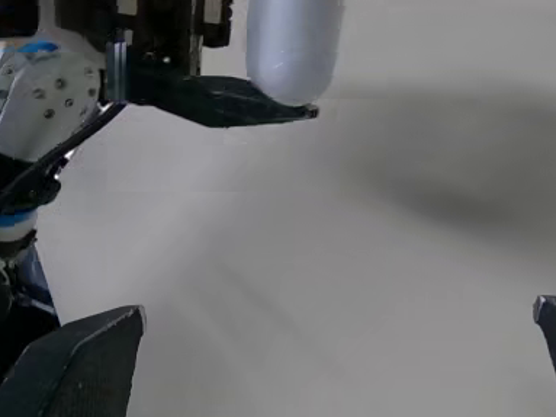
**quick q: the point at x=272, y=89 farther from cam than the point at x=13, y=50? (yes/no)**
No

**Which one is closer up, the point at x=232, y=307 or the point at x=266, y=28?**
The point at x=266, y=28

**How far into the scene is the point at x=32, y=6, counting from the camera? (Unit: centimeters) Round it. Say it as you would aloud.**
Eighteen centimetres

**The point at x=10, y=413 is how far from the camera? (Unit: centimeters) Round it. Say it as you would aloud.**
Six centimetres

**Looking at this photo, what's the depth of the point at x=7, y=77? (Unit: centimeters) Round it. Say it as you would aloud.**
Twenty-eight centimetres

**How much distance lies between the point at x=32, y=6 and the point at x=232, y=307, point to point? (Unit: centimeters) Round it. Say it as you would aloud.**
Twenty centimetres

